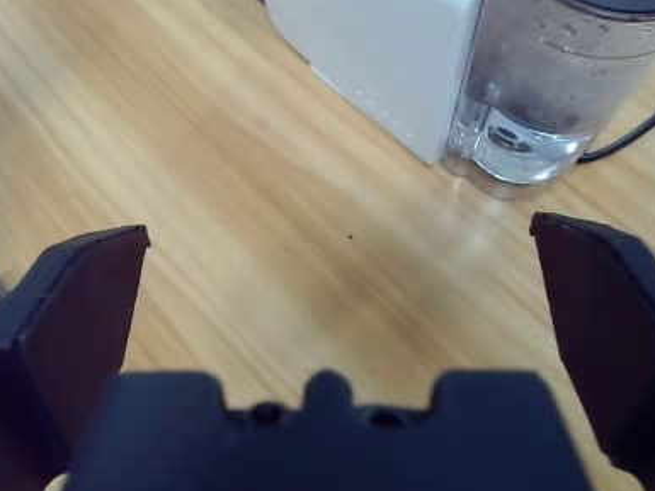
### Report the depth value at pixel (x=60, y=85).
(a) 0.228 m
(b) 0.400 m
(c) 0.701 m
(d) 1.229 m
b

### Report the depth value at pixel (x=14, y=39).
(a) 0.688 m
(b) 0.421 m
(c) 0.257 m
b

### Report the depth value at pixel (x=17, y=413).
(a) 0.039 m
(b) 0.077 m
b

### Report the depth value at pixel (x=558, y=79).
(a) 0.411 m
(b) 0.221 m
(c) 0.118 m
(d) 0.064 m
b

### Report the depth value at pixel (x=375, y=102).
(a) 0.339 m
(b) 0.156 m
a

